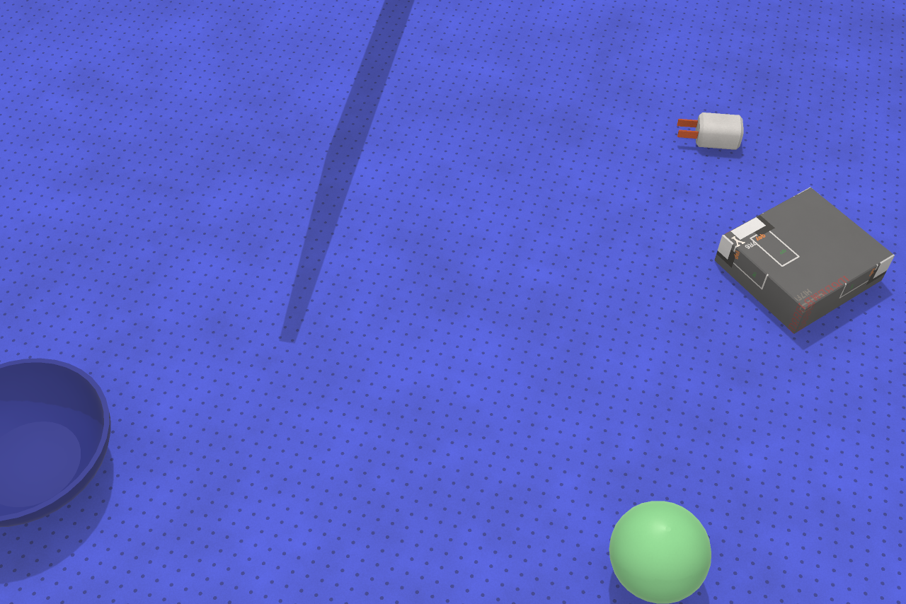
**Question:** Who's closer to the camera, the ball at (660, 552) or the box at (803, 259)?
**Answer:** ball

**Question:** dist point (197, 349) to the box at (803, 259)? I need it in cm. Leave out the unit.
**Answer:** 40.4

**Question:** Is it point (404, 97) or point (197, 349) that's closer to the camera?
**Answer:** point (197, 349)

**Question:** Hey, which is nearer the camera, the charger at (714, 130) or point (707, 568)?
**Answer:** point (707, 568)

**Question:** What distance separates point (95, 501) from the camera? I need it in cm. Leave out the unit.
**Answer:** 59.2

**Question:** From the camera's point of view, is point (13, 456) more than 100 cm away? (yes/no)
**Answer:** No.

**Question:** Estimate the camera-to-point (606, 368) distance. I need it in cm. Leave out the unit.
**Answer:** 65.1

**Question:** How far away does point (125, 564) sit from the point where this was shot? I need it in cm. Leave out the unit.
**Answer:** 56.7

